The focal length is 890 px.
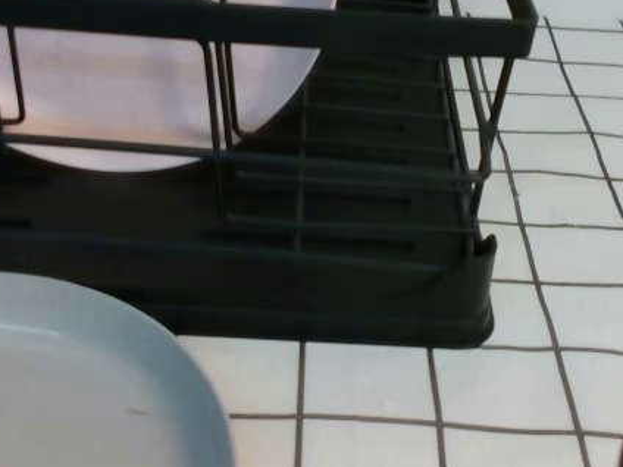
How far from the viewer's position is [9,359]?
1.143ft

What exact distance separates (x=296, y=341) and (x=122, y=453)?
87 mm

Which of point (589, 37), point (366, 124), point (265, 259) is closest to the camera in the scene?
point (265, 259)

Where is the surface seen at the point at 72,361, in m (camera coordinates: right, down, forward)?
(-0.094, 0.051, 0.349)

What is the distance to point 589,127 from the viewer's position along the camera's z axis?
20.50 inches

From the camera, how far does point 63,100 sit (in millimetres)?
440

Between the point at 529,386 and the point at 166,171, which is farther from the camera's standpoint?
the point at 166,171

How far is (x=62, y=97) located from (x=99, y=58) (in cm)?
2.7

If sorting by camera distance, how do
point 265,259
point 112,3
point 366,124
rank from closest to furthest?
point 112,3
point 265,259
point 366,124

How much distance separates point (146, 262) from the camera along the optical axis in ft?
1.268

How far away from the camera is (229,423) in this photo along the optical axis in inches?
12.37

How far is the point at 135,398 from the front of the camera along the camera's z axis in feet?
1.108

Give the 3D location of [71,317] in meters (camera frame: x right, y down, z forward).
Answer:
(-0.096, 0.034, 0.354)

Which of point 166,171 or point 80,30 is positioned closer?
point 80,30

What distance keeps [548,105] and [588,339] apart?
19.6 centimetres

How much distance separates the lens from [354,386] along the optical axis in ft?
1.169

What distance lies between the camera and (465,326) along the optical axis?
1.232 feet

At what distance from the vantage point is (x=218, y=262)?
389 mm

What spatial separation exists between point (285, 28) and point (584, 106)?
0.282 metres

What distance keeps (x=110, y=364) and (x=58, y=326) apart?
2.8 centimetres

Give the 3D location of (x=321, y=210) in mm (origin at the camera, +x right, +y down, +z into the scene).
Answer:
(5, -11, 430)

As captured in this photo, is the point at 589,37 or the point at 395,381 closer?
the point at 395,381

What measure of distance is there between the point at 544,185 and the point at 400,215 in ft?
0.303
